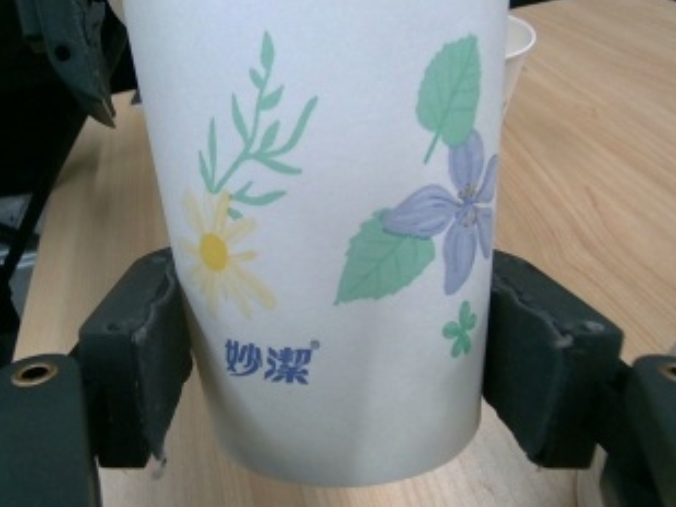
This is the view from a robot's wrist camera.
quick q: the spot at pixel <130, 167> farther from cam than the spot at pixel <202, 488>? yes
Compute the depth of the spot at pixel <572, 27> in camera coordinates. 48.1 cm
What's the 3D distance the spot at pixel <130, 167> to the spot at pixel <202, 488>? 25.9 cm
